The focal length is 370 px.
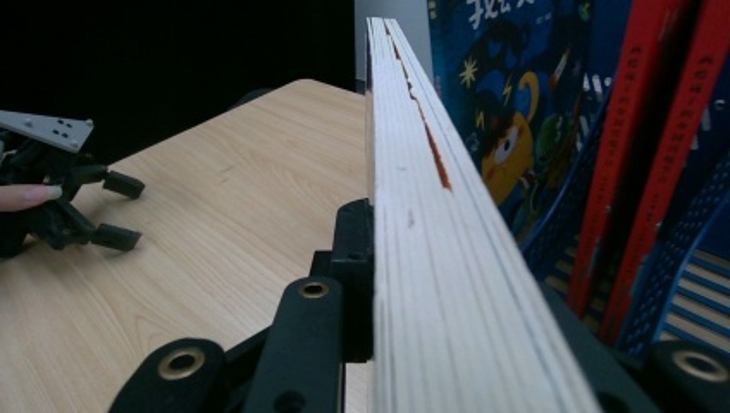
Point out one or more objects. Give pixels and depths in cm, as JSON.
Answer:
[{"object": "dark blue book", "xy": [489, 95], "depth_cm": 24.5}]

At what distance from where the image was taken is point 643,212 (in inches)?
7.95

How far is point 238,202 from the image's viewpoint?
44.9cm

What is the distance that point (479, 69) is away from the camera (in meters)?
0.23

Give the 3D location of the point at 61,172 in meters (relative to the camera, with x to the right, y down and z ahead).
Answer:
(-0.303, -0.035, 0.371)

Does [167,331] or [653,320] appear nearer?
[653,320]

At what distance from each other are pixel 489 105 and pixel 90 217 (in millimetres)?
460

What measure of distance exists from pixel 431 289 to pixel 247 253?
34.8 centimetres

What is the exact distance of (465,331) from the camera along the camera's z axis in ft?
0.19

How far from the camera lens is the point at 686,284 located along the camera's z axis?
1.071 ft

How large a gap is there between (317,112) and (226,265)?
13.02 inches

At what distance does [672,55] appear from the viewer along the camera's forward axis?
0.20 meters

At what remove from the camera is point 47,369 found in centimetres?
29.9

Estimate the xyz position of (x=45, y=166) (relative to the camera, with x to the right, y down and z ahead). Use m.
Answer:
(-0.306, -0.040, 0.357)

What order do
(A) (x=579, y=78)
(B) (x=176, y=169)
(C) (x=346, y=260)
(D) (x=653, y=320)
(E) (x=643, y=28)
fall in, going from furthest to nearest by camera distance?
(B) (x=176, y=169) > (A) (x=579, y=78) > (D) (x=653, y=320) > (E) (x=643, y=28) > (C) (x=346, y=260)

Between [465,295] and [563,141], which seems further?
[563,141]

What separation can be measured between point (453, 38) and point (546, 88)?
138 millimetres

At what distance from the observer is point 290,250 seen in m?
0.39
